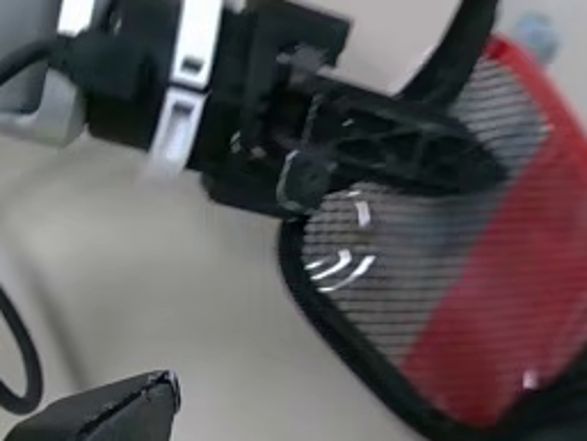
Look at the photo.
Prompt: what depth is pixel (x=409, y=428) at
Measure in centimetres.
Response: 30.0 centimetres.

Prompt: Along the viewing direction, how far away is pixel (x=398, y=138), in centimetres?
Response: 27.7 centimetres.

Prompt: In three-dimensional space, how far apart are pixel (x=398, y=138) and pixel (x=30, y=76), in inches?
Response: 4.2 inches.

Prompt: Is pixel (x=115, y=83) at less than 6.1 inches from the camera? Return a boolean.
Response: False

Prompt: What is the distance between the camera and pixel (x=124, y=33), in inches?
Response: 10.4 inches.

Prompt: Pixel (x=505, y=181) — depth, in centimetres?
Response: 30.7 centimetres.

